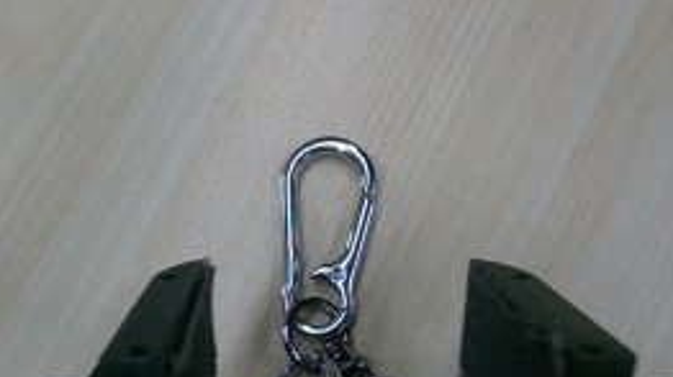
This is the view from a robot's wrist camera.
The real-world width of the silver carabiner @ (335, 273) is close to 17 millimetres.
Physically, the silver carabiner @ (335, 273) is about 45 millimetres in length.
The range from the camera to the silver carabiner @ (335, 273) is 126 millimetres.
